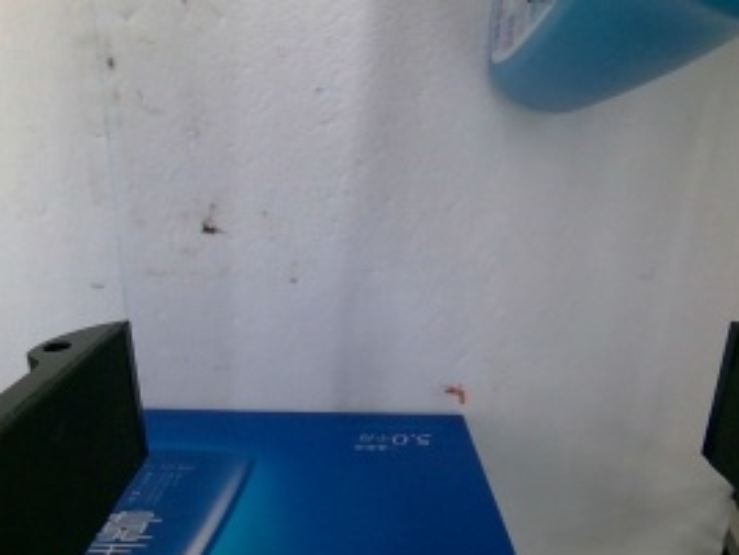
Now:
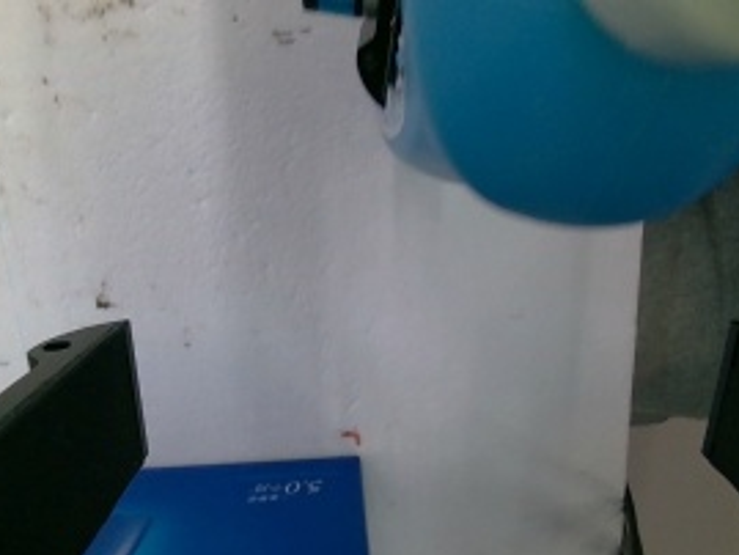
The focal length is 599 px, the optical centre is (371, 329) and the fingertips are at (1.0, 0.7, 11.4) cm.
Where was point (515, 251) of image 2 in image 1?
[649, 201]
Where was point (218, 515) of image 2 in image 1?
[323, 466]
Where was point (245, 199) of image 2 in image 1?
[374, 125]
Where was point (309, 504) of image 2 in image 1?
[420, 459]
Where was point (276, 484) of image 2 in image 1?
[381, 435]
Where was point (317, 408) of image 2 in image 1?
[423, 359]
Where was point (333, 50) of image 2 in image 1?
out of view
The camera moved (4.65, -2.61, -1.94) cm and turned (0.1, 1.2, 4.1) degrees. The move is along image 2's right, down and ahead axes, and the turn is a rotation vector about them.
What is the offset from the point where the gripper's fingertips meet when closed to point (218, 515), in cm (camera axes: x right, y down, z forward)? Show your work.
In image 1: (323, 466)
Lens distortion: small
Corrected for the turn = (323, 466) rotated by (-0.1, -1.2, -4.1) degrees = (320, 471)
Shift in x = 320 - 218 = 102 px
Pixels from centre = 320 - 371 = -51 px
Depth = (focal length * move right - pixels from centre * move ahead) / shift = (599 * 4.65 - (-51) * (-1.94)) / 102 = (2785.35 - 98.94) / 102 = 2686.41 / 102 = 26.3 cm
Right of the camera = (x - centre x) * depth / focal length = (218 - 371) * 26.3 / 599 = -6.7 cm
Down from the camera = (y - centre y) * depth / focal length = (515 - 329) * 26.3 / 599 = 8.2 cm
From the fingertips = (right, down, depth) - fingertips = (-6.7, 8.2, 26.3) - (1.0, 0.7, 11.4) = (-7.7, 7.5, 14.9) cm
Between the fingers? no
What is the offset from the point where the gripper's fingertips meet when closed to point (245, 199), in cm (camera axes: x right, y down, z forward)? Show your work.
In image 1: (374, 125)
Lens distortion: small
Corrected for the turn = (374, 125) rotated by (-0.1, -1.2, -4.1) degrees = (347, 127)
Shift in x = 347 - 245 = 102 px
Pixels from centre = 347 - 371 = -24 px
Depth = (focal length * move right - pixels from centre * move ahead) / shift = (599 * 4.65 - (-24) * (-1.94)) / 102 = (2785.35 - 46.56) / 102 = 2738.79 / 102 = 26.9 cm
Right of the camera = (x - centre x) * depth / focal length = (245 - 371) * 26.9 / 599 = -5.7 cm
Down from the camera = (y - centre y) * depth / focal length = (199 - 329) * 26.9 / 599 = -5.8 cm
From the fingertips = (right, down, depth) - fingertips = (-5.7, -5.8, 26.9) - (1.0, 0.7, 11.4) = (-6.7, -6.5, 15.5) cm
Between the fingers? no
